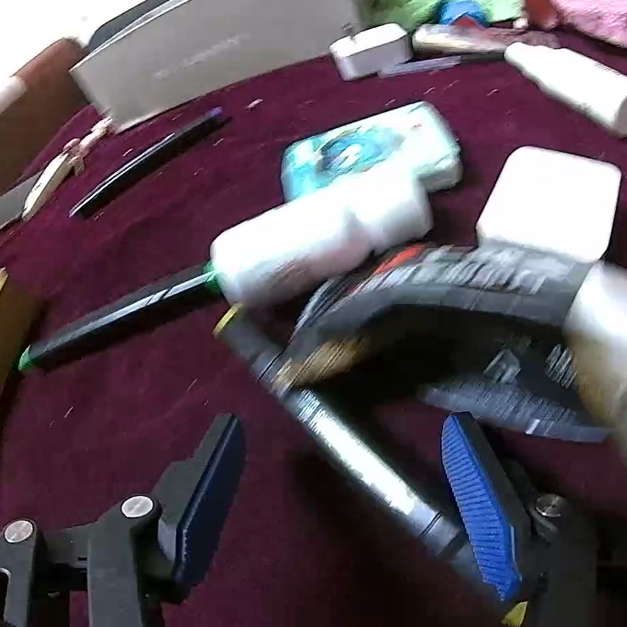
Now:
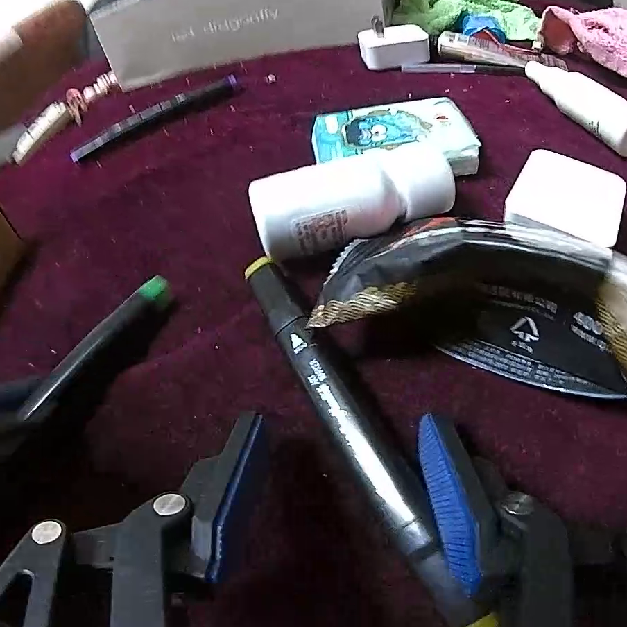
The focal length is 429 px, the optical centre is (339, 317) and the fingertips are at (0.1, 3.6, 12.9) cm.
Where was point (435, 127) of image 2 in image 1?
[409, 140]
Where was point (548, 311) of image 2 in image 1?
[523, 345]
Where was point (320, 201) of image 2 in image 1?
[283, 248]
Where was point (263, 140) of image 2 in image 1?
[245, 175]
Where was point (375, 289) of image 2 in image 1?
[334, 342]
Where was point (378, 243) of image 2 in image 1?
[348, 284]
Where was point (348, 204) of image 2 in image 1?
[311, 247]
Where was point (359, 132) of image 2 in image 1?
[330, 157]
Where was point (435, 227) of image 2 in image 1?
[402, 262]
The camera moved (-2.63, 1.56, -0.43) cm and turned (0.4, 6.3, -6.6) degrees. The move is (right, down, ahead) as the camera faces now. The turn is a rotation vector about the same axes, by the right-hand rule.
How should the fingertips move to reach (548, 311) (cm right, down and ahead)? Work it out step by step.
Same point in image 1: (523, 345)
Lens distortion: too large to triangulate
Depth ≈ 11.0 cm
Right of the camera ≈ 5.9 cm
Down from the camera ≈ -0.2 cm
From the fingertips = (right, down, depth) - fingertips = (5.9, -0.2, 11.0) - (0.1, 3.6, 12.9) = (5.8, -3.8, -1.9) cm
Would the fingertips close on that exact spot? no
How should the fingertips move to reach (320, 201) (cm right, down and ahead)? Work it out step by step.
Same point in image 1: (283, 248)
Lens distortion: small
Without the rotation = (283, 248) rotated by (-0.4, -6.3, 6.6) degrees = (243, 241)
Shift in x = 243 - 320 = -77 px
Pixels from centre = 243 - 339 = -96 px
Depth = (focal length × move right - pixels from centre × move ahead) / shift = (429 × (-2.63) - (-96) × (-0.43)) / (-77) = (-1128.27 - 41.28) / (-77) = -1169.55 / (-77) = 15.2 cm
Right of the camera = (x - centre x) × depth / focal length = (320 - 339) × 15.2 / 429 = -0.7 cm
Down from the camera = (y - centre y) × depth / focal length = (201 - 317) × 15.2 / 429 = -4.1 cm
From the fingertips = (right, down, depth) - fingertips = (-0.7, -4.1, 15.2) - (0.1, 3.6, 12.9) = (-0.8, -7.7, 2.3) cm
Would the fingertips close on that exact spot? no
